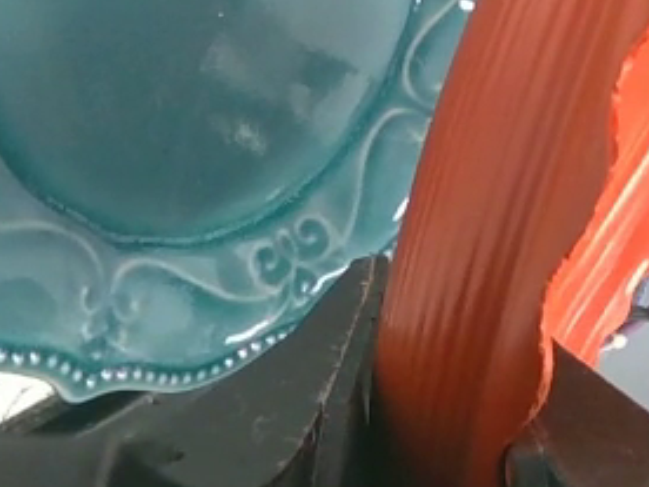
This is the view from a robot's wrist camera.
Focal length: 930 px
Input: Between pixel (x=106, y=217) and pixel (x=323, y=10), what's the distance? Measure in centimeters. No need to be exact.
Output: I get 8 cm.
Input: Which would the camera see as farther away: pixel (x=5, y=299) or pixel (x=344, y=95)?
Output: Pixel (x=344, y=95) is deeper.
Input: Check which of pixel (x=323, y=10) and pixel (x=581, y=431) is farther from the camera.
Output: I think pixel (x=323, y=10).
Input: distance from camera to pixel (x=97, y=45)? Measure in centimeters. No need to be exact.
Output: Maybe 21 cm.
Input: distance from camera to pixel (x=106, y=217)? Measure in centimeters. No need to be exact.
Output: 23 cm, roughly.
